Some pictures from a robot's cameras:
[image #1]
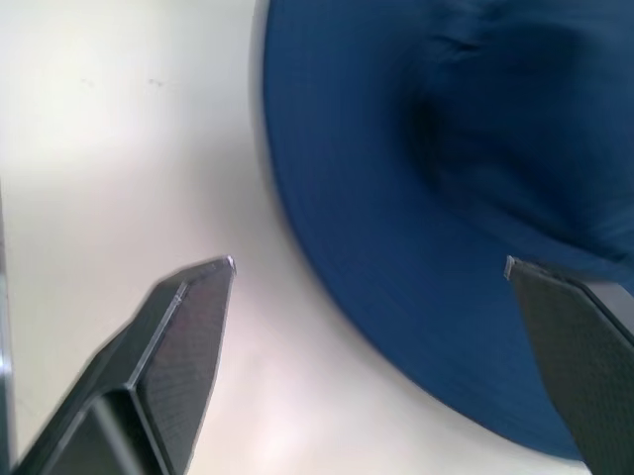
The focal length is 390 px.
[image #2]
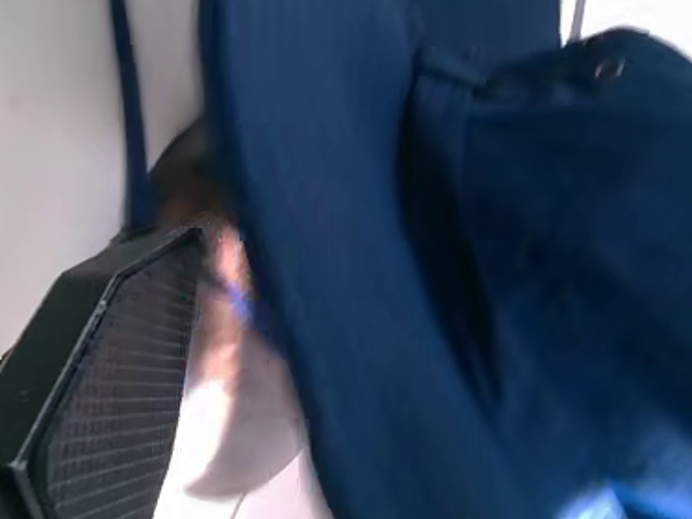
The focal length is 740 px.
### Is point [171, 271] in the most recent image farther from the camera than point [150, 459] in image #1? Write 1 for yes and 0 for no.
1

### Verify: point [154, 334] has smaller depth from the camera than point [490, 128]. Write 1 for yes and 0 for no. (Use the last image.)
1

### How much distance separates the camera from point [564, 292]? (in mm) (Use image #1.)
77 mm.

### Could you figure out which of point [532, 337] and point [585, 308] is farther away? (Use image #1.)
Point [532, 337].

